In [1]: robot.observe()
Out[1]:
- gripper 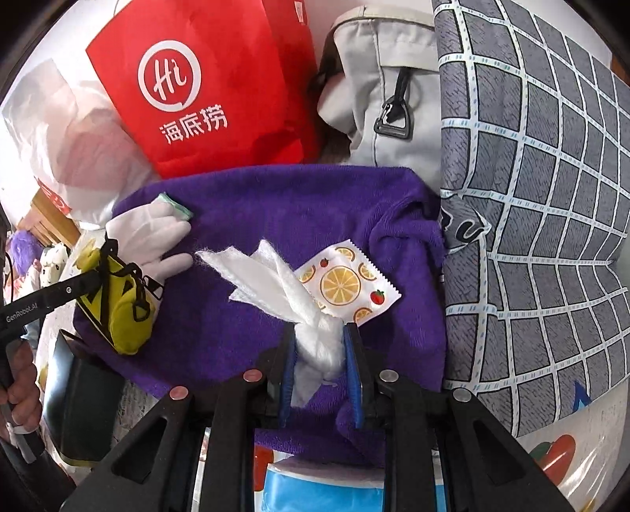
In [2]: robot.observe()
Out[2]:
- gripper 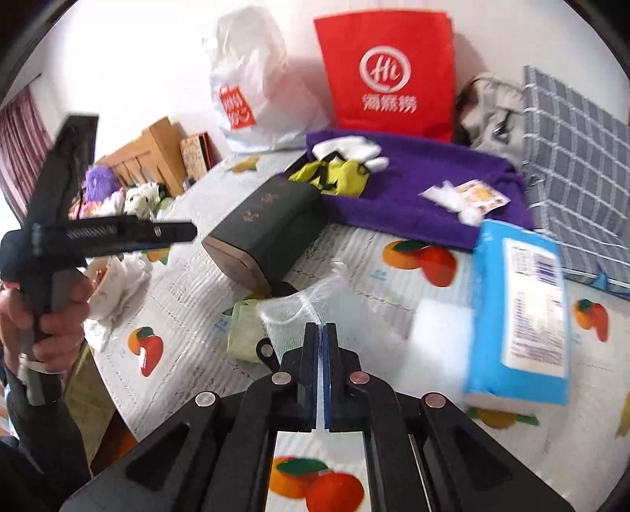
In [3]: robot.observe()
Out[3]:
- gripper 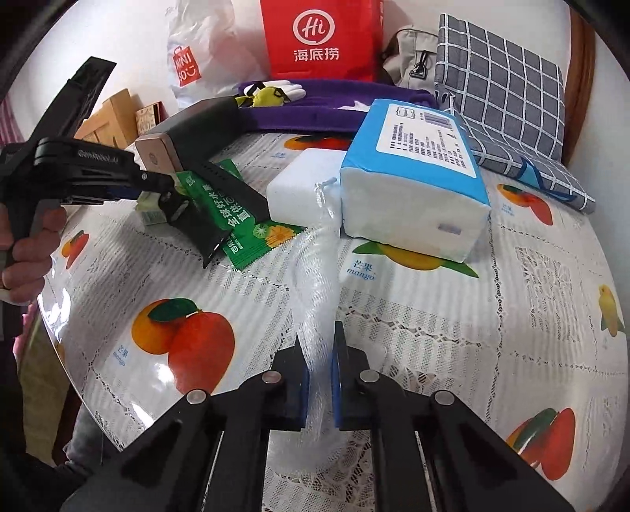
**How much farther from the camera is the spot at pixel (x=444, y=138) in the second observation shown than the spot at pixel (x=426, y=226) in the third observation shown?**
20.8 cm

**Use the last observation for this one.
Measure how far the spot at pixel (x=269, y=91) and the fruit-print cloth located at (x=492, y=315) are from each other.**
37.5 cm

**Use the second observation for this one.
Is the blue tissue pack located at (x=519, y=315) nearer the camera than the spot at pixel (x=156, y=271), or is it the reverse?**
the blue tissue pack located at (x=519, y=315)

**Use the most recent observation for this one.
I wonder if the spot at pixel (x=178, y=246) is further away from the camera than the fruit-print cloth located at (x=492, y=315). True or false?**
true

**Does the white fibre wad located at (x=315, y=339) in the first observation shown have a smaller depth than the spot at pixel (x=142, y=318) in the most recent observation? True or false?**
true

